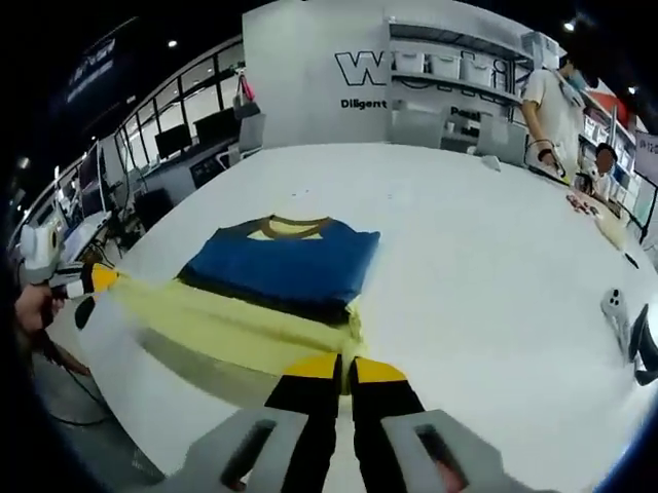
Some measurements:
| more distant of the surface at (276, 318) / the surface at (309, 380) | the surface at (276, 318) |
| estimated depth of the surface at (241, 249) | 349 mm |
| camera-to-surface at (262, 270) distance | 305 mm |
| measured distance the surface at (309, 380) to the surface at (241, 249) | 320 mm |
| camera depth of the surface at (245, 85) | 1729 mm |
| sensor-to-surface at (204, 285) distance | 292 mm |
